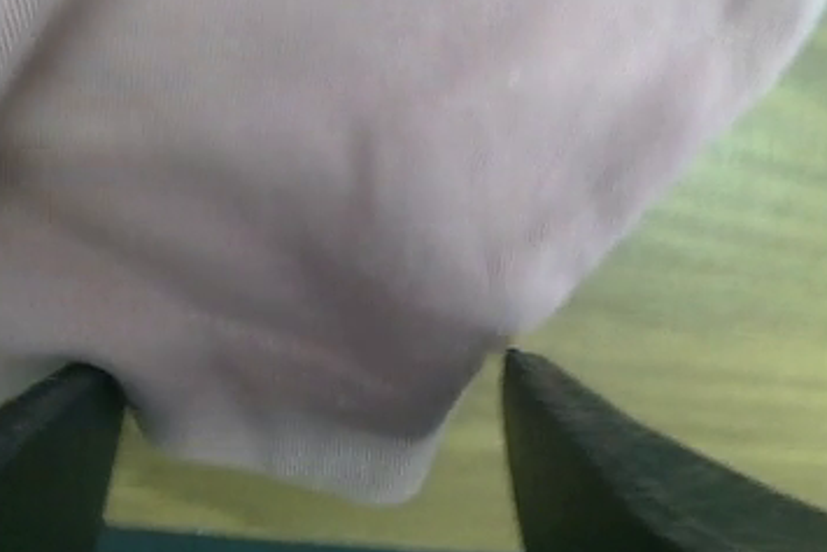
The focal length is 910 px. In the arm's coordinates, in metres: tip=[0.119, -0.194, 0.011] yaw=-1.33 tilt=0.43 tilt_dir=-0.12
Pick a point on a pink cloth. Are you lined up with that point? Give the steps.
Pink cloth: pixel (231, 52)
Where the gripper would land: (306, 361)
Error right in the image ≈ -0.010 m
Error up in the image ≈ 0.053 m
Image right, in the arm's axes = (cos(yaw), sin(yaw)) = (cos(-1.33), sin(-1.33)) = (0.238, -0.971)
Image up, in the arm's axes = (-sin(yaw), cos(yaw)) = (0.971, 0.238)
Move = error right × image right + error up × image up = -0.010 × (0.238, -0.971) + 0.053 × (0.971, 0.238) = (0.049, 0.022) m
New position = tip + move = (0.119, -0.194) + (0.049, 0.022) = (0.168, -0.172) m
Length of the move = √(0.049² + 0.022²) = 0.054 m
Lined up (within 0.02 m)? 0.054 ≥ 0.02, so no
